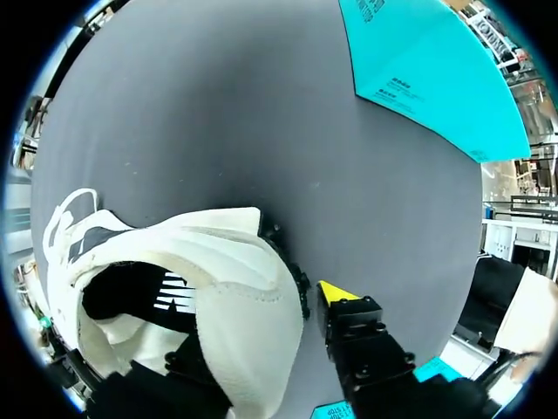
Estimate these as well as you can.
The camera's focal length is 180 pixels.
The range from the camera to pixel x=356, y=324 is 0.07 m.
Relative to the camera, pixel x=302, y=130 sits at a depth of 0.14 m.
The Euclidean distance from pixel x=309, y=169 to pixel x=302, y=130 measures 0.03 m.
Of pixel x=176, y=282 and pixel x=309, y=169, the one nearer the lens is pixel x=176, y=282.
Measured from the camera, pixel x=154, y=148 is 0.12 m away.
In camera coordinates, pixel x=370, y=227 has a depth of 0.16 m.
The camera's distance to pixel x=292, y=93 comes out to 0.14 m.
